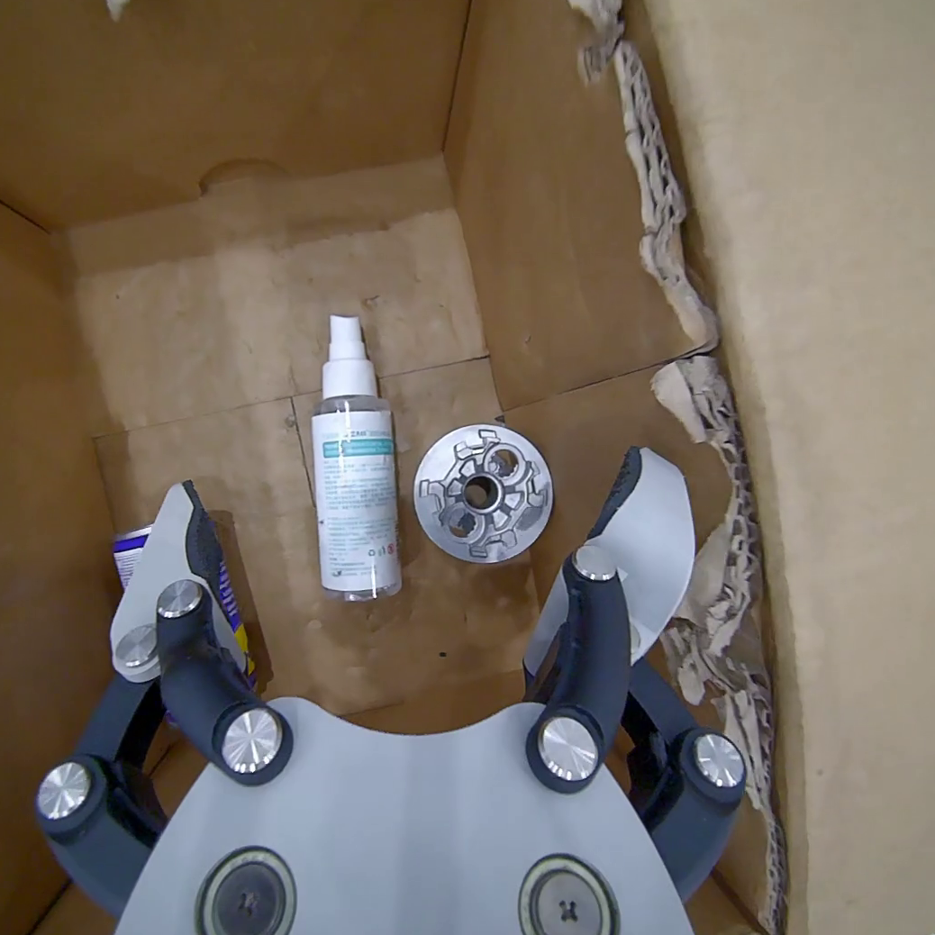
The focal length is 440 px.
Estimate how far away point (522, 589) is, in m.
0.237
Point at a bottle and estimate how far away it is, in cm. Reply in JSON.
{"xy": [352, 434], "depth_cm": 19.8}
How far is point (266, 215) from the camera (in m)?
0.227
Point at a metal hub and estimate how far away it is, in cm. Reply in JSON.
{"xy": [484, 497], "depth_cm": 18.6}
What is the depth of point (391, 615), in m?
0.235
